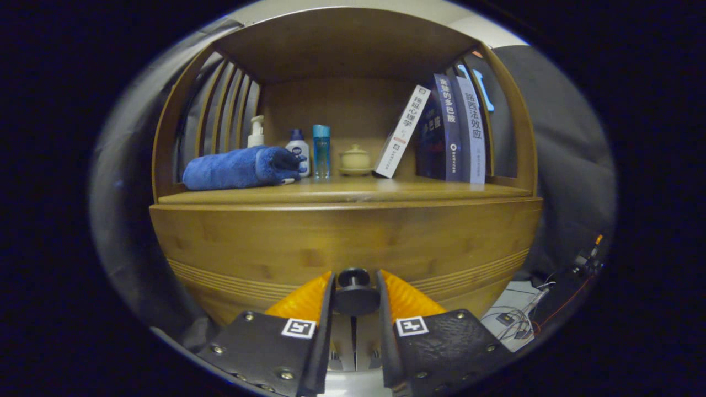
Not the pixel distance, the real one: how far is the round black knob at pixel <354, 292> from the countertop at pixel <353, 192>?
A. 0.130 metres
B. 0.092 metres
B
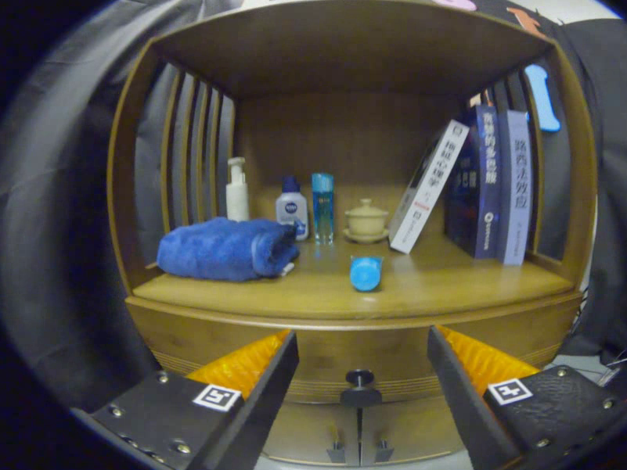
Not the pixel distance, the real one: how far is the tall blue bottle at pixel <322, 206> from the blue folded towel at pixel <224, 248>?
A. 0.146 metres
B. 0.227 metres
B
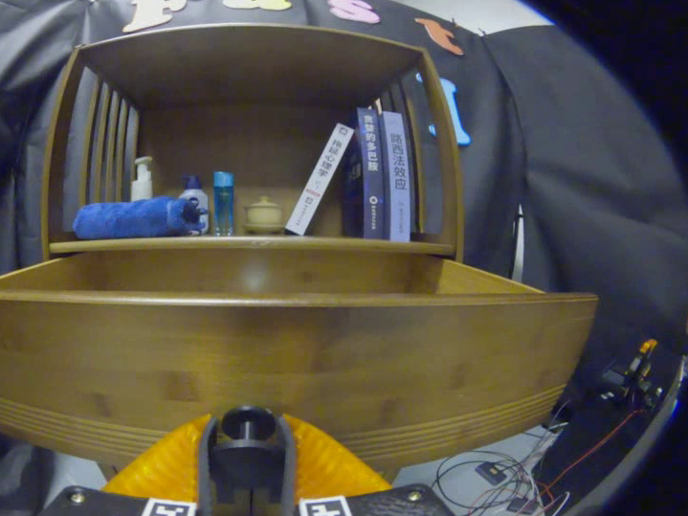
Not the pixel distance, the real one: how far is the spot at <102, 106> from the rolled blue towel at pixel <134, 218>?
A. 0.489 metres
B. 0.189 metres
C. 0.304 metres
C
